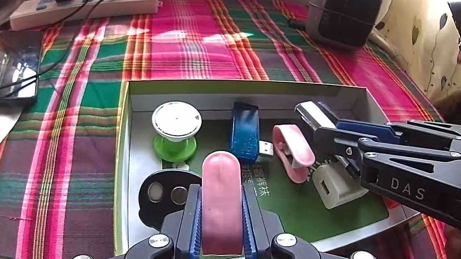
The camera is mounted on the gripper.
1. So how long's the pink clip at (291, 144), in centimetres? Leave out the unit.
4.7
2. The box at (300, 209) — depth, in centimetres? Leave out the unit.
17.7
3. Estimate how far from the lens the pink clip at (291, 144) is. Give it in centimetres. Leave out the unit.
18.6
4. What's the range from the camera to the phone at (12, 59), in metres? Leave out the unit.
0.216
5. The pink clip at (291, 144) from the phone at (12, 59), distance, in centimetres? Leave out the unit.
31.1
